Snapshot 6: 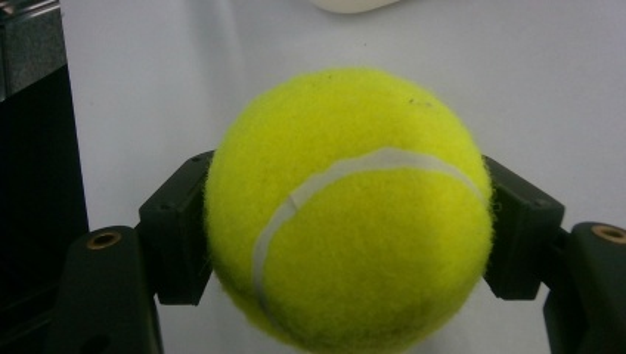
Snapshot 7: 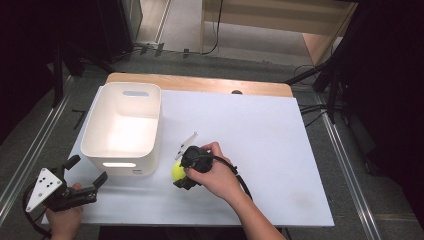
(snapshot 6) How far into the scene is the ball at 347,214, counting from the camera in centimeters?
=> 5.7
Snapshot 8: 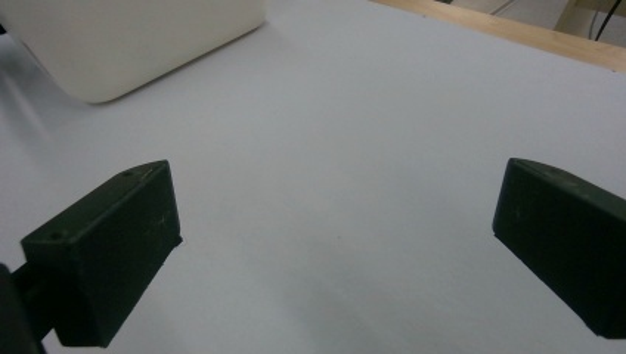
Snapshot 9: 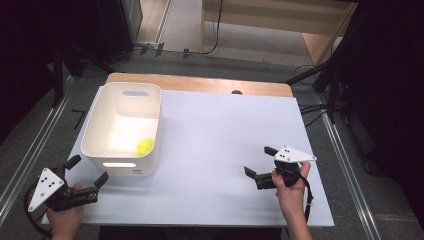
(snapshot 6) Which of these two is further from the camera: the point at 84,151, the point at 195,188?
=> point at 84,151
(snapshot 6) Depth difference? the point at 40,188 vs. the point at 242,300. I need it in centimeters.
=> 21.5
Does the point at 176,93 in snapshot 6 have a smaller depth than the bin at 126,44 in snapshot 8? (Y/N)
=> Y
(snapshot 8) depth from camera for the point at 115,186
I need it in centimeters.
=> 7.5
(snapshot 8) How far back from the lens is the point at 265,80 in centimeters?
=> 32.1
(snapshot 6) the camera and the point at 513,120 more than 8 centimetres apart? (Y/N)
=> Y
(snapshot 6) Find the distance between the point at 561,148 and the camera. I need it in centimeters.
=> 13.6
